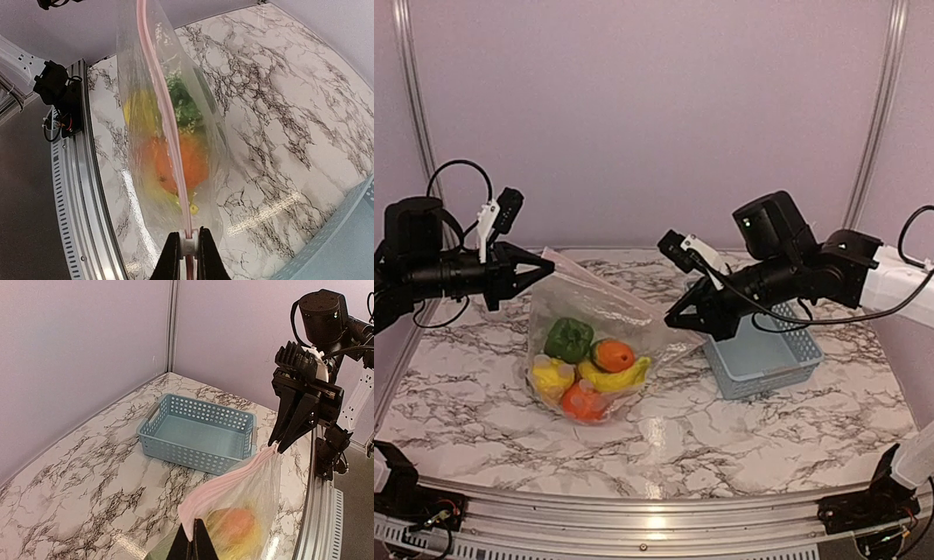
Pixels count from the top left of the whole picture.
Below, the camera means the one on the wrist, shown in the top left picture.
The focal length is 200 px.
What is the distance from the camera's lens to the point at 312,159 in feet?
1.07

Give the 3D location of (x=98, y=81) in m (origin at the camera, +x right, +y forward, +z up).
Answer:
(-0.244, 0.539, 0.167)

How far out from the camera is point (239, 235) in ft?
0.98

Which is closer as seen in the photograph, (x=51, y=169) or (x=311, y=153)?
(x=311, y=153)

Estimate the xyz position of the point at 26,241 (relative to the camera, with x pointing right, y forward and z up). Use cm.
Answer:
(-39.2, 35.4, -25.8)

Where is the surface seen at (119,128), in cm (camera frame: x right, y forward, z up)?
(-14.2, 44.4, 2.4)

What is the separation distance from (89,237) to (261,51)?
59.9cm

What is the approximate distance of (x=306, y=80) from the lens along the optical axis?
40.8 centimetres

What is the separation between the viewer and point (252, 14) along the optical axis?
1.839ft

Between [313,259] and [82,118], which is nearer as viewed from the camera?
[313,259]

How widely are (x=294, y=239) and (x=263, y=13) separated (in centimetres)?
66.5

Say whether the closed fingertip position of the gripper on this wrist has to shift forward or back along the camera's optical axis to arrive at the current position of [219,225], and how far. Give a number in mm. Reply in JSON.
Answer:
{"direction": "forward", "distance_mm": 215}

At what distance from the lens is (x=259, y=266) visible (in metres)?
0.27

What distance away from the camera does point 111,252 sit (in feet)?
1.05

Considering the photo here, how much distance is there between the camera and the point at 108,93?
0.51 m

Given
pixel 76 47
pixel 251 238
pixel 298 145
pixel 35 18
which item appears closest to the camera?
pixel 251 238

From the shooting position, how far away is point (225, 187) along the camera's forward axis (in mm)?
342

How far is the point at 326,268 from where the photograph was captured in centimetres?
23.4

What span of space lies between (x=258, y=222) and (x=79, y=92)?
550 mm

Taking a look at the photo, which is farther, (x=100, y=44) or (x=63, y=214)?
(x=100, y=44)

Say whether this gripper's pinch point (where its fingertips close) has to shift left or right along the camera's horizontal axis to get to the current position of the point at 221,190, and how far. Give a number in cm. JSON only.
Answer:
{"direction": "right", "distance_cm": 6.8}

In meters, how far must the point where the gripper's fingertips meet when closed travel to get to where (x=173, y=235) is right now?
0.01

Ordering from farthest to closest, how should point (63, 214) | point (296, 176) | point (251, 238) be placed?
point (63, 214) → point (296, 176) → point (251, 238)

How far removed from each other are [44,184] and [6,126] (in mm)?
395

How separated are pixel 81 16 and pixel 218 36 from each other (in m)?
0.43

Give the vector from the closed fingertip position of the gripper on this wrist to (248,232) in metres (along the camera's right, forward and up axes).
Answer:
(0.110, 0.206, -0.104)

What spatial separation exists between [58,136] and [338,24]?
848 mm
